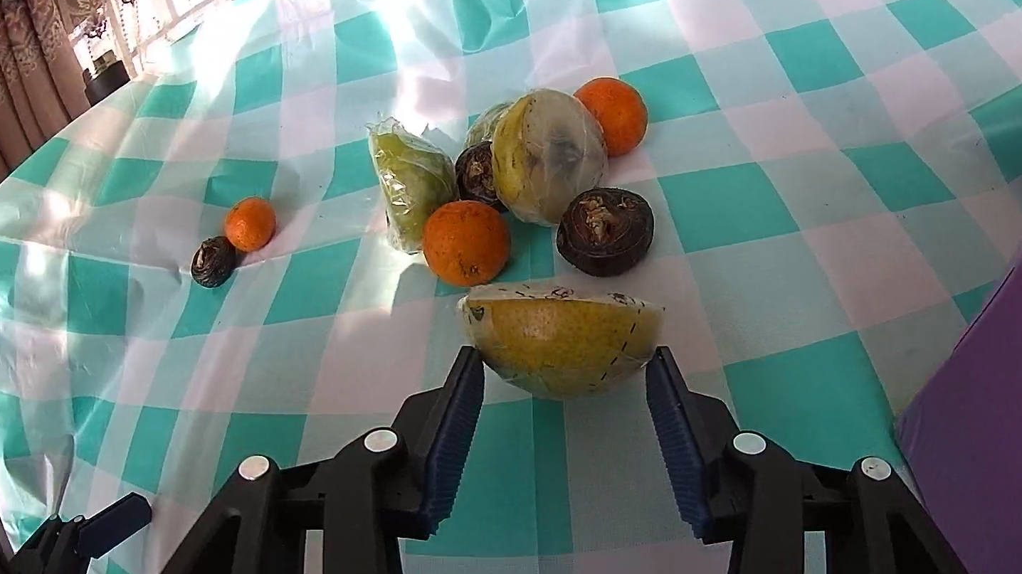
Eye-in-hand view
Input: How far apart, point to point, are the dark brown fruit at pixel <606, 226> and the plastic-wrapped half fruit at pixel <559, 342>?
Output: 7.9cm
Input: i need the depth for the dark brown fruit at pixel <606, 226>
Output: 17.4cm
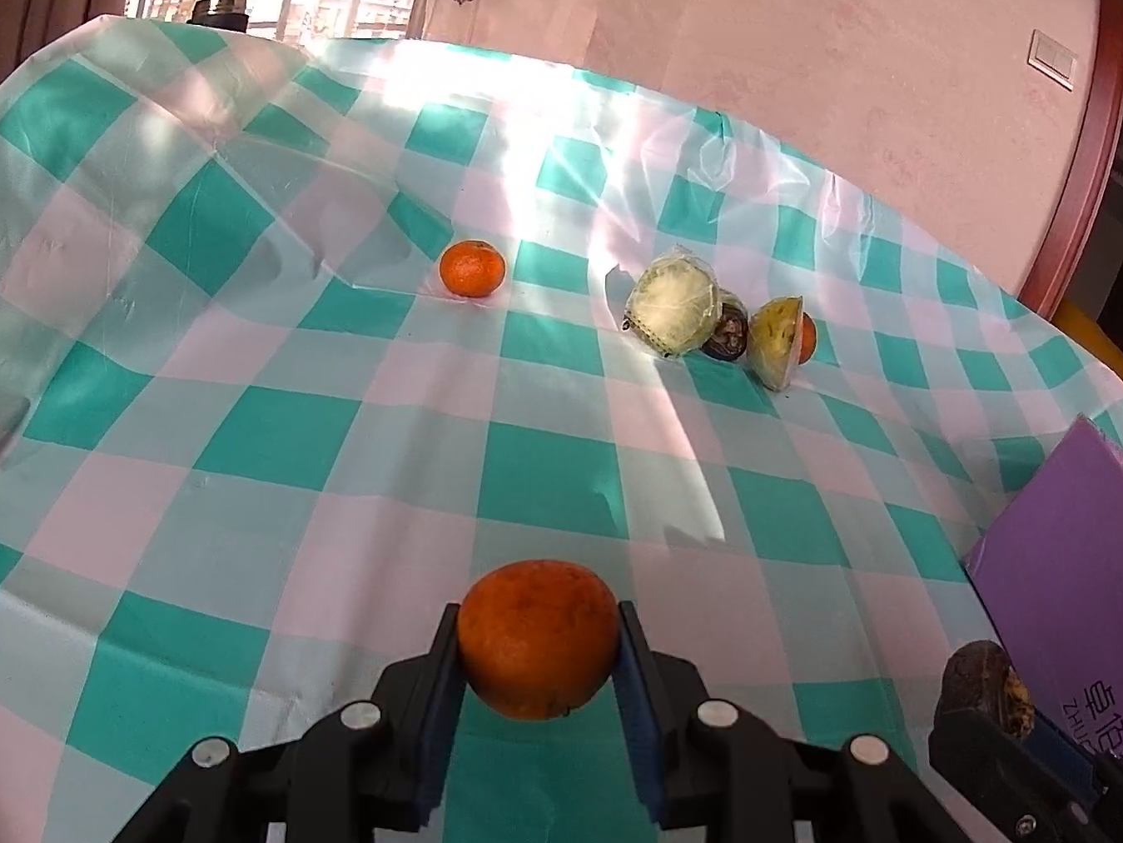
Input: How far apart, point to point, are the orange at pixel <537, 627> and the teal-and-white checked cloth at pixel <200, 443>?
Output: 16.2cm
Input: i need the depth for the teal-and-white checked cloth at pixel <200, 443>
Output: 17.2cm
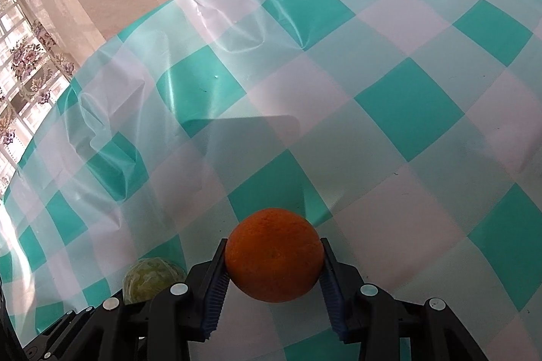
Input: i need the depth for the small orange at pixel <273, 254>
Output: 9.0cm
